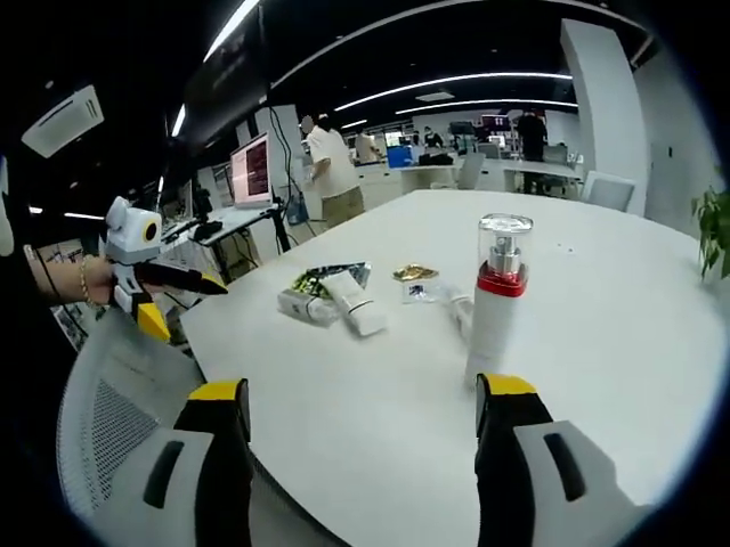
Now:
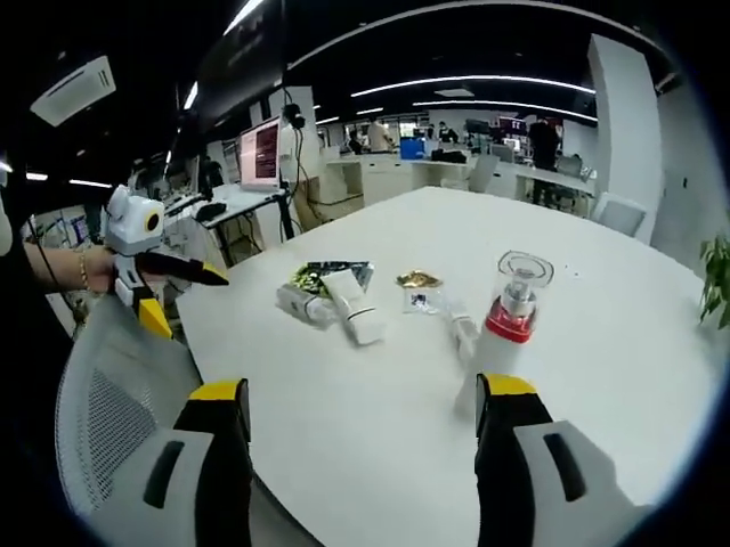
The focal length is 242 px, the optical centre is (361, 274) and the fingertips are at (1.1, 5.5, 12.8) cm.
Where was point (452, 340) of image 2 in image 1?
[453, 322]
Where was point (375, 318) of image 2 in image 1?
[376, 311]
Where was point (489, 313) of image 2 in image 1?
[479, 274]
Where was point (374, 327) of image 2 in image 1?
[375, 319]
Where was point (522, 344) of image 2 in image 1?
[517, 299]
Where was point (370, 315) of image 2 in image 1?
[370, 307]
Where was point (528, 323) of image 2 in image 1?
[519, 276]
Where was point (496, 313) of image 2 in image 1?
[486, 273]
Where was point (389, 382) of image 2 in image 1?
[393, 368]
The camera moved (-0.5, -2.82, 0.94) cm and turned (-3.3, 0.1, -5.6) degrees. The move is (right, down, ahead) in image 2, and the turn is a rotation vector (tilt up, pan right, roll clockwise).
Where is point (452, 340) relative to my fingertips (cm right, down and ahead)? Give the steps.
Same point in image 1: (453, 322)
Lens distortion: small
Without the rotation = (453, 322) rotated by (3.3, -0.1, 5.6) degrees = (447, 316)
Parallax in y = 316 − 340 = -24 px
Pixels from centre = 316 − 274 = 42 px
Depth = (focal length × move down − pixels from centre × move ahead) ÷ parallax = (242 × (-2.82) − 42 × 0.94) ÷ (-24) = (-682.44 − 39.48) ÷ (-24) = -721.92 ÷ (-24) = 30.1 cm
Right of the camera ≈ 12.3 cm
Down from the camera ≈ 9.0 cm
Offset = (right, down, depth) − fingertips = (12.3, 9.0, 30.1) − (1.1, 5.5, 12.8) = (11.2, 3.5, 17.3) cm
Between the fingers? no
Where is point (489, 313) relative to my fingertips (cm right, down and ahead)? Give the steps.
Same point in image 1: (479, 274)
Lens distortion: too large to triangulate
Depth ≈ 15.3 cm
Right of the camera ≈ 9.1 cm
Down from the camera ≈ 2.8 cm
Offset = (right, down, depth) − fingertips = (9.1, 2.8, 15.3) − (1.1, 5.5, 12.8) = (8.0, -2.7, 2.5) cm
Between the fingers? no
